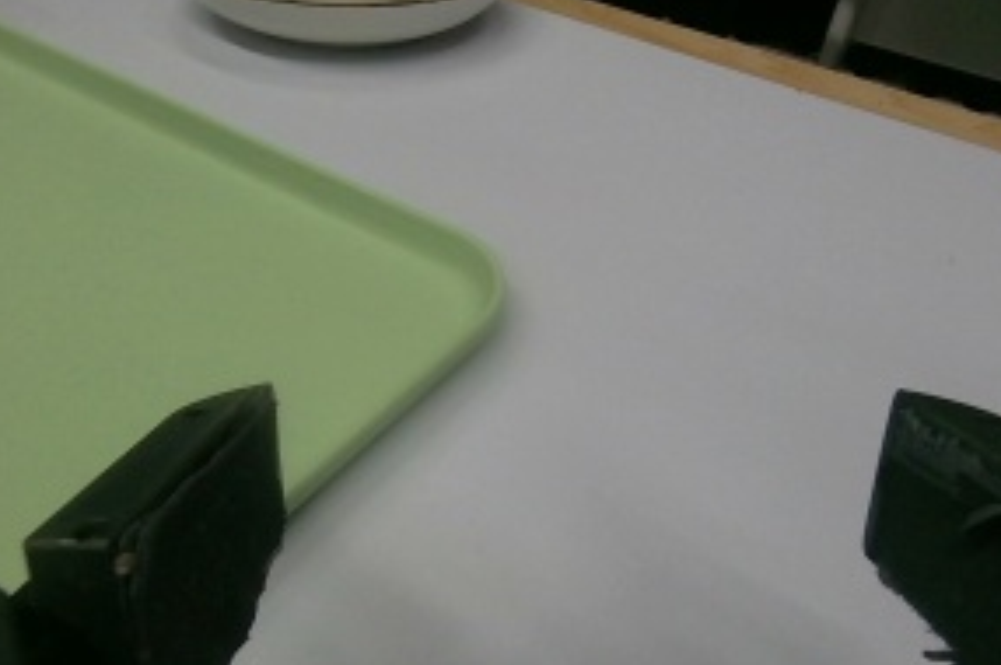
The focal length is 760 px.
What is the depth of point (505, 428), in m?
0.21
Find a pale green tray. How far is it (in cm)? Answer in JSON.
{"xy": [54, 264], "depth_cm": 24.4}
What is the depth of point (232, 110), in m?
0.33
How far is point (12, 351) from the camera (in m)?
0.22
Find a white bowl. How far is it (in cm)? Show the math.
Location: (316, 19)
Edge pixels: (215, 10), (481, 10)
Size in pixels = 481 - 215 = 266 px
Actual size ≈ 12.7 cm
Depth = focal length * actual size / size in pixels = 760 * 12.7 / 266 = 36.3 cm
